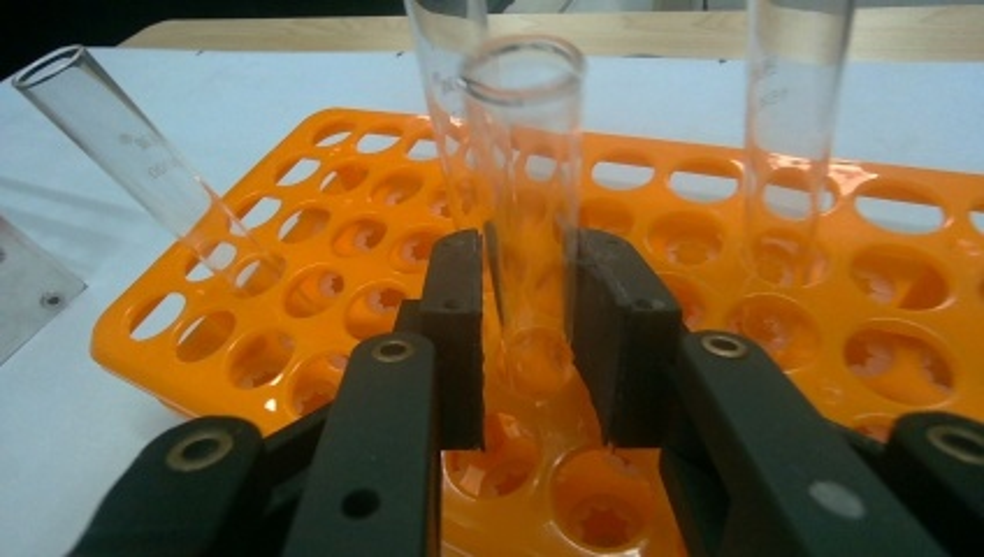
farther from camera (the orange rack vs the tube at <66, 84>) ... the orange rack
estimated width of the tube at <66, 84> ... 1.5 cm
